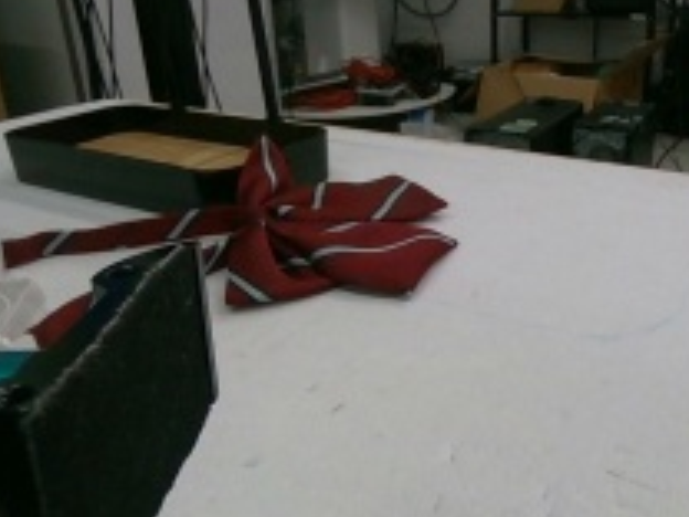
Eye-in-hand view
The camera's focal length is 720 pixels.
Between the point at (1, 439) and the point at (667, 207), which is nearer the lens?
the point at (1, 439)
How much distance separates the camera from the tray at (137, 167)? Measure in millimetres.
402 mm
What is the depth value of the point at (163, 1)? Measure in millimetres.
1433 mm
checking depth order, the point at (458, 1) or the point at (432, 200) nearer the camera?
the point at (432, 200)
